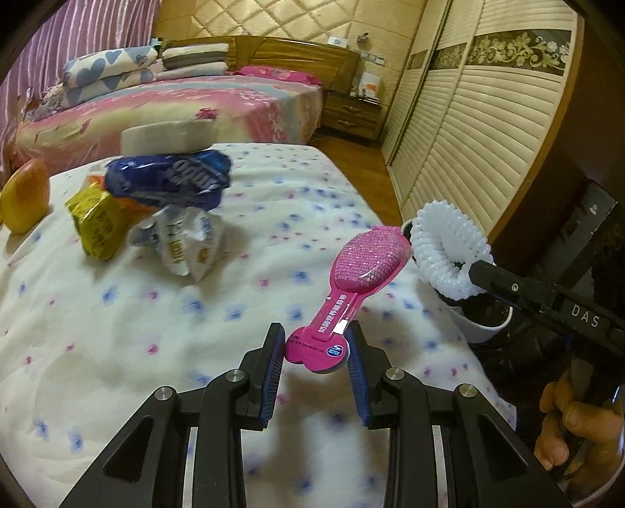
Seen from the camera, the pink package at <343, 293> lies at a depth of 0.127 metres.
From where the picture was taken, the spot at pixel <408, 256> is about 0.139 metres away.
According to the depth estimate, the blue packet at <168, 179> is 0.148 metres from the camera.
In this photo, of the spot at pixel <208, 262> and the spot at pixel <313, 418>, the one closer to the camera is the spot at pixel <313, 418>.
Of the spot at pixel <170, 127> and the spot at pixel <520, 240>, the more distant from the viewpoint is the spot at pixel <520, 240>.
